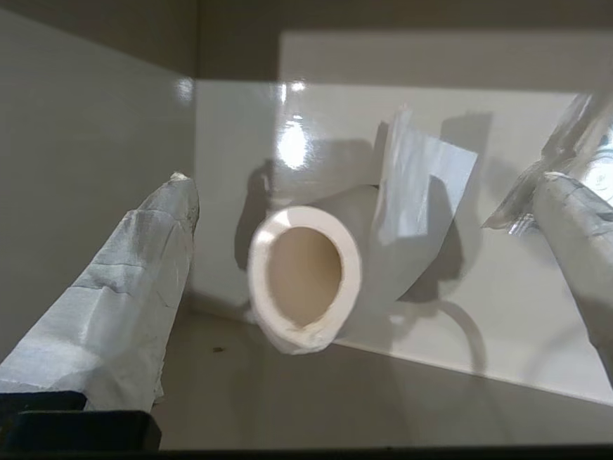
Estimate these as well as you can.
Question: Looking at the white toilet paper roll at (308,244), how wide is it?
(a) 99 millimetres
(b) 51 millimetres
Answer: b

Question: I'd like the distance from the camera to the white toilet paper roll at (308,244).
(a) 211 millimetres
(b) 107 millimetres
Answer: a

